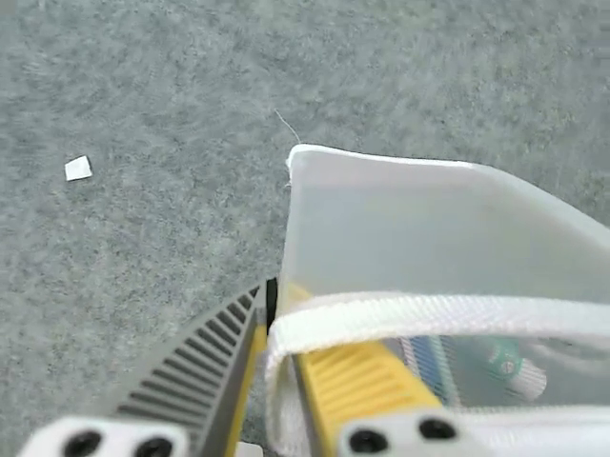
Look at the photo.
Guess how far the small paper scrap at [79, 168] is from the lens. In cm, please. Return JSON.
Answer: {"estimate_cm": 26.0}
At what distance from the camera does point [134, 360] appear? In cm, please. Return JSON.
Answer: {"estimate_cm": 27.1}
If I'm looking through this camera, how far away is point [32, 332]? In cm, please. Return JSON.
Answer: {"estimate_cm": 26.3}
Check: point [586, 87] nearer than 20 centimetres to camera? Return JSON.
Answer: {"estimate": false}
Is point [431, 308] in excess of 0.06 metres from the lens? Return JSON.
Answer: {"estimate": true}
